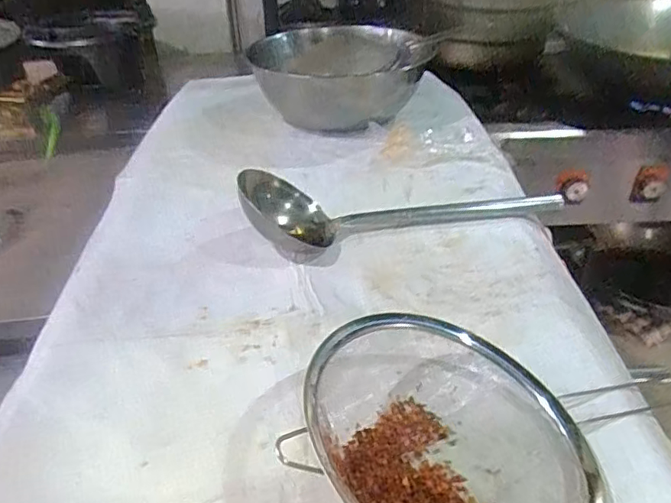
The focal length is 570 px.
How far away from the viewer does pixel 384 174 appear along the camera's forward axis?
83.9 centimetres

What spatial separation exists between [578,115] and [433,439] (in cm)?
131.0

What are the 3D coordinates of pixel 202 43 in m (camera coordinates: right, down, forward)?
(-0.534, -0.836, 2.285)

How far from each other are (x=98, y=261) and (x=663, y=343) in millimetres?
1819

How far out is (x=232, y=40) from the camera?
7.258ft

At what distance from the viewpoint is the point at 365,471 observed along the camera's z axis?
38.6cm

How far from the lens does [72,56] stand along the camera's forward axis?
57.87 inches

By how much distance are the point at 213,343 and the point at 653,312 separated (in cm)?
173.4

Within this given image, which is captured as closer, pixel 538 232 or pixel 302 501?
pixel 302 501

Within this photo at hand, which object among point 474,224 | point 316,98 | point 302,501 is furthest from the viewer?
point 316,98

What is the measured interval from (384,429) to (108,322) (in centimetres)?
30.4

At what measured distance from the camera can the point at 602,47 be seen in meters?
1.530

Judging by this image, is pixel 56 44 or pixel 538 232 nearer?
pixel 538 232

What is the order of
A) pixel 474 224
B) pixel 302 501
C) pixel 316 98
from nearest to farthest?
pixel 302 501
pixel 474 224
pixel 316 98

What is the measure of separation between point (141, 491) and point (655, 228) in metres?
1.782

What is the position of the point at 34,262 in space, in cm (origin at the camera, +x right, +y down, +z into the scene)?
(-43.7, 1.6, 82.5)

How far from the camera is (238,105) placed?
109.8 centimetres

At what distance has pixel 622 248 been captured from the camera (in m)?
1.826

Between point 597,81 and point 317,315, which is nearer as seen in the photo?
point 317,315

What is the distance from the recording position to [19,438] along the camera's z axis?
0.470 m

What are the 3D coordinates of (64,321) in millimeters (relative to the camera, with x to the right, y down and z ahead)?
(-278, 72, 583)

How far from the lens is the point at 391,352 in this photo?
0.522 metres

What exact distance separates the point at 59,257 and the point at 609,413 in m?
0.720
